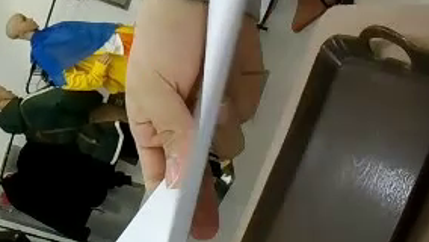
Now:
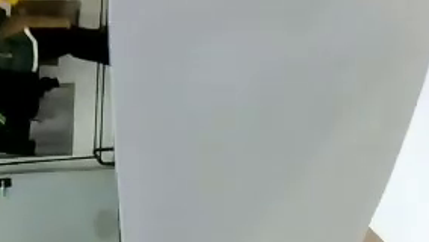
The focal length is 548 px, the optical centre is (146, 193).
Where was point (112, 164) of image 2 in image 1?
out of view
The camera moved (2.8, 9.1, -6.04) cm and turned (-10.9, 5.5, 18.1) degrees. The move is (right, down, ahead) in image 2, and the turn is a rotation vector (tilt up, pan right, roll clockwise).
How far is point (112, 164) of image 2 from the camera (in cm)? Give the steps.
Match in image 1: out of view, so can't triangulate
Depth ≈ 472.6 cm
